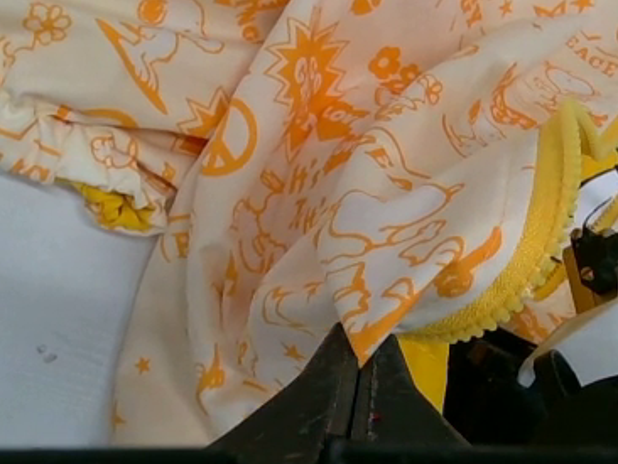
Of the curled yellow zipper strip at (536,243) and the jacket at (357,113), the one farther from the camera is the jacket.
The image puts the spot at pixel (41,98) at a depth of 9.2 inches.
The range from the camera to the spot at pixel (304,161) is 11.2 inches.
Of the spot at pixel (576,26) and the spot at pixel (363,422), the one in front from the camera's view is the spot at pixel (363,422).
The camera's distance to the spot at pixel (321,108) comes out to 11.7 inches.
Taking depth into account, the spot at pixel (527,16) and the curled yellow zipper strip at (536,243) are 9.6 inches apart.
